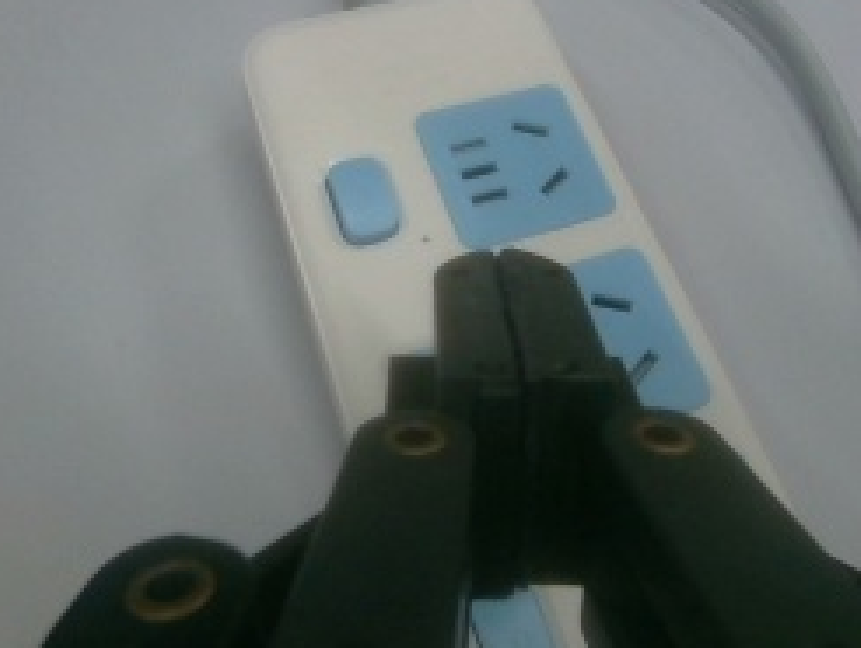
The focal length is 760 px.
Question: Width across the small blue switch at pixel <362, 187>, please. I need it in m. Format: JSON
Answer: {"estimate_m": 0.013}

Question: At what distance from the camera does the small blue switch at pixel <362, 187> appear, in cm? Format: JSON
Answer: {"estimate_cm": 15.5}

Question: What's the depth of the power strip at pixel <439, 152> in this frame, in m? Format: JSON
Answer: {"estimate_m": 0.161}

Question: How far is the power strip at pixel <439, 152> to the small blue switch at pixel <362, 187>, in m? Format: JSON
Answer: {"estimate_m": 0.019}

